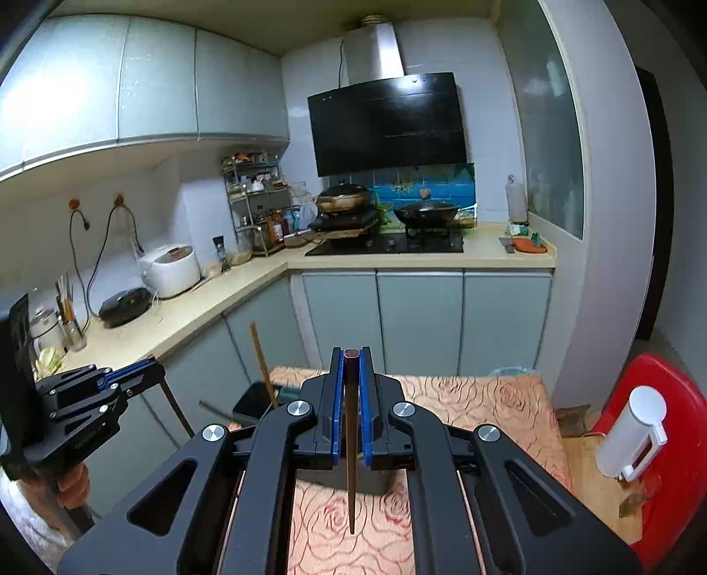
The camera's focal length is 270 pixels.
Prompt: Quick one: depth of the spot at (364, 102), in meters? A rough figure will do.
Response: 1.22 meters

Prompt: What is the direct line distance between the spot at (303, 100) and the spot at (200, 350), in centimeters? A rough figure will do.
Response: 156 centimeters

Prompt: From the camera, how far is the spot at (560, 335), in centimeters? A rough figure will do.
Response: 76 centimeters

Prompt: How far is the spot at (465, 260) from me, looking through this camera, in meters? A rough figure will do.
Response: 0.98 meters

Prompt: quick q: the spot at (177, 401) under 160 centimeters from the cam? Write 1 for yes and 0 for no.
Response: 1

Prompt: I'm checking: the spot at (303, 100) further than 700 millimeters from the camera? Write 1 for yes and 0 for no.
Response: 1

